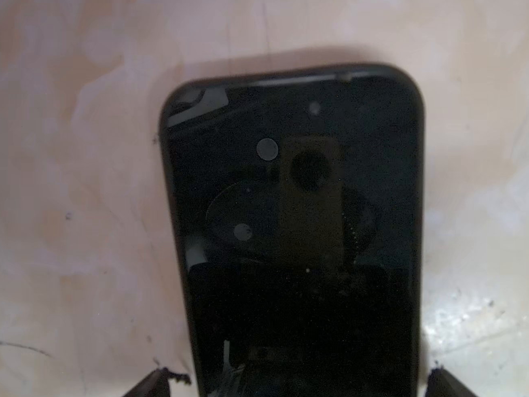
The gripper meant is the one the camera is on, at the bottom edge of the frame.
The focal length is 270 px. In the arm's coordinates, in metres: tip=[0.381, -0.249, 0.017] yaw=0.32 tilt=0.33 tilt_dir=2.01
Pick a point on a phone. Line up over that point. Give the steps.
Phone: pixel (294, 153)
Spot straight below the gripper: (296, 386)
Offset right in the picture ≈ -0.001 m
Offset up in the picture ≈ 0.073 m
Picture right, in the arm's axes = (cos(yaw), sin(yaw)) = (cos(0.32), sin(0.32)) = (0.949, 0.315)
Picture up, in the arm's axes = (-sin(yaw), cos(yaw)) = (-0.315, 0.949)
Move = offset right × picture right + offset up × picture up = -0.001 × (0.949, 0.315) + 0.073 × (-0.315, 0.949) = (-0.024, 0.069) m
Goal = tip + move = (0.381, -0.249) + (-0.024, 0.069) = (0.357, -0.180) m
Length of the move = √((-0.024)² + 0.069²) = 0.073 m
Lined up before the move (within 0.02 m)? 0.073 ≥ 0.02, so no
